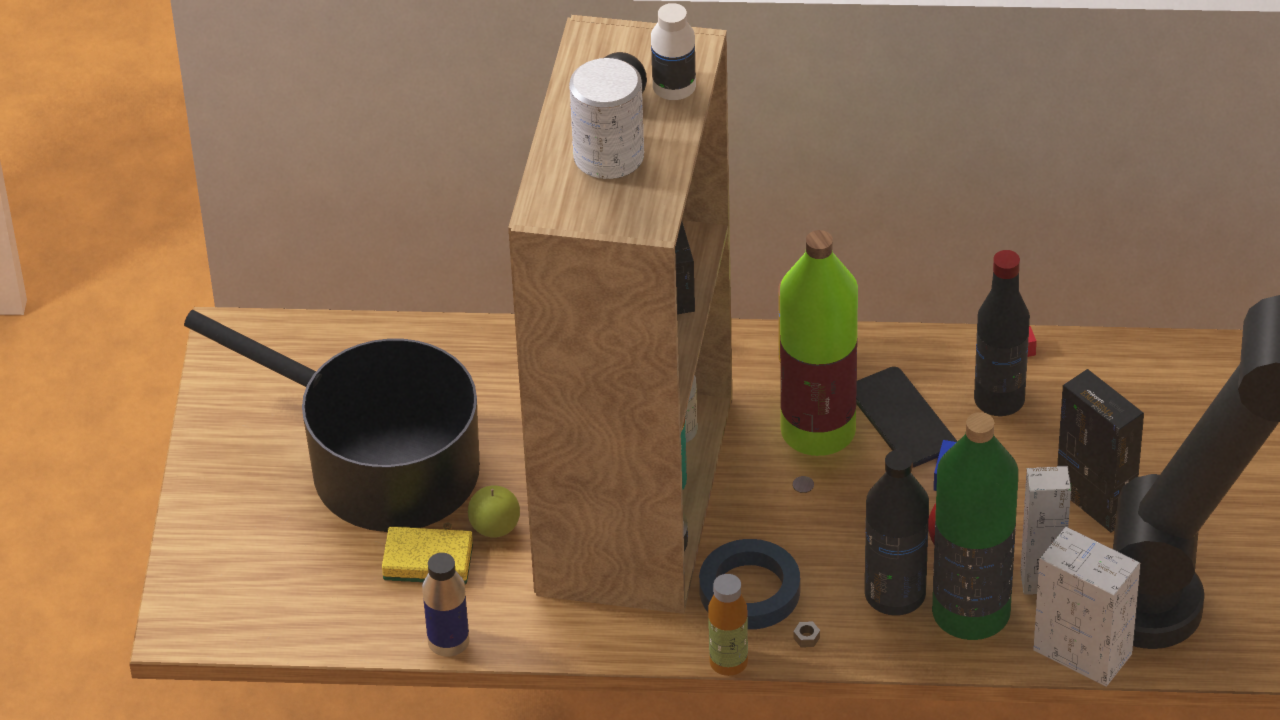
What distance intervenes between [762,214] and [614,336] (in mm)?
752

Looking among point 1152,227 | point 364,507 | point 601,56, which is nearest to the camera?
point 601,56

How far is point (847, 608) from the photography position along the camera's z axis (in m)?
4.709

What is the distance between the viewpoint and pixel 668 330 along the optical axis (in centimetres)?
437.7

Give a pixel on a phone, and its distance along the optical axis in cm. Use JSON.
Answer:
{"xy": [902, 415], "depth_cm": 489.7}

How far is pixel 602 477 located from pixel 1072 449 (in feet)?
1.845

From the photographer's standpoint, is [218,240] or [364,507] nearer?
[364,507]

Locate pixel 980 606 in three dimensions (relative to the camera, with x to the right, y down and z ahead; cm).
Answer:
(37.6, 27.2, 463.1)

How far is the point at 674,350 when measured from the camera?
4.397 meters

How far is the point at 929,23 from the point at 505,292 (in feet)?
2.281

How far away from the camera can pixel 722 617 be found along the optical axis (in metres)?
4.578

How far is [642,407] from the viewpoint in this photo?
447.1cm

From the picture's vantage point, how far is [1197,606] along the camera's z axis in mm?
4651

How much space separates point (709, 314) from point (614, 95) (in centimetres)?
59.1

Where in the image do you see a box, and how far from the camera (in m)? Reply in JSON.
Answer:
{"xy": [1086, 606], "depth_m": 4.549}

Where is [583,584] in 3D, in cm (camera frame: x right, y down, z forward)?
(-6.3, 25.2, 470.4)

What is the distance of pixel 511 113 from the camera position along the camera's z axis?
5.013 metres

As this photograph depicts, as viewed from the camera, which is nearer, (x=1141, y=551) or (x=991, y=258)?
(x=1141, y=551)

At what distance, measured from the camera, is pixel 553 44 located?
4.928 meters
